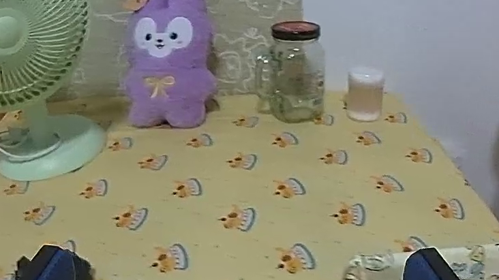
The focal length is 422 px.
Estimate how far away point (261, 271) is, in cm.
36.3
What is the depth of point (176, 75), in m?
0.598
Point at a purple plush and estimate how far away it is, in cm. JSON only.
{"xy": [167, 56], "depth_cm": 59.1}
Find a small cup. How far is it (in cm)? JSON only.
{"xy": [364, 94], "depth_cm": 60.5}
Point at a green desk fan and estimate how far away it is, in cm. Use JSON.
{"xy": [5, 40], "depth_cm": 38.7}
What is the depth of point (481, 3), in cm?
64.9
